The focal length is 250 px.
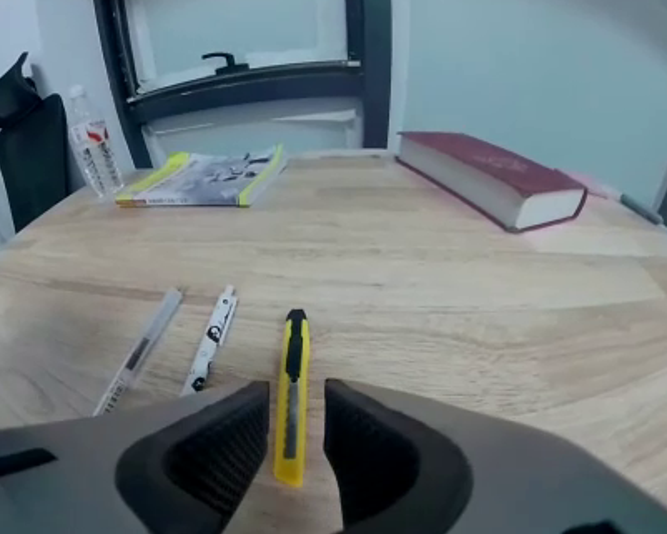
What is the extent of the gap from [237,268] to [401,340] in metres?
0.150

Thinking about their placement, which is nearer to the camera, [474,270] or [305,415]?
[305,415]

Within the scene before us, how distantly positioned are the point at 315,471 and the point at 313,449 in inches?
0.44

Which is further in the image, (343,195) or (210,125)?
(210,125)

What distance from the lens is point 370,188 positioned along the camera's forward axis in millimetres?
353

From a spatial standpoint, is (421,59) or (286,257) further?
(421,59)

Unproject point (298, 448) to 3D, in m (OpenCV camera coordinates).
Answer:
(-0.015, 0.089, 0.108)

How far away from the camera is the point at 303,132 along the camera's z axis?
0.816 m

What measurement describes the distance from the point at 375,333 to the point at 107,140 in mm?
582

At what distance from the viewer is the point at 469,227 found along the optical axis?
274 mm

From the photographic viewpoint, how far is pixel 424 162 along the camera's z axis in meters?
0.381

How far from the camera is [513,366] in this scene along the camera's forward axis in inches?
5.67

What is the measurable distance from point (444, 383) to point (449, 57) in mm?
948

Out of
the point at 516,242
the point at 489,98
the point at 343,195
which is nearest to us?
the point at 516,242

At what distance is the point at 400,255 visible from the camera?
23.1cm

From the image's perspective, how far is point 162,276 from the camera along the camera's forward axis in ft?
0.663

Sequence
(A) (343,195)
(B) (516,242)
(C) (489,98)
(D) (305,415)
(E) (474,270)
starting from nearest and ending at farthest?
(D) (305,415) → (E) (474,270) → (B) (516,242) → (A) (343,195) → (C) (489,98)

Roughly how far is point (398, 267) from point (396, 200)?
5.43 inches

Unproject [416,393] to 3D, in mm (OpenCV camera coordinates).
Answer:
(49, 72, 135)

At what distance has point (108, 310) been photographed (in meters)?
0.167

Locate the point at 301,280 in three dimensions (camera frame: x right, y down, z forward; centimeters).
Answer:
(-2.6, 1.1, 20.5)

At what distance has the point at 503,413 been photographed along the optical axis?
0.400ft

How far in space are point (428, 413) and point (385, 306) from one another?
10.8 cm
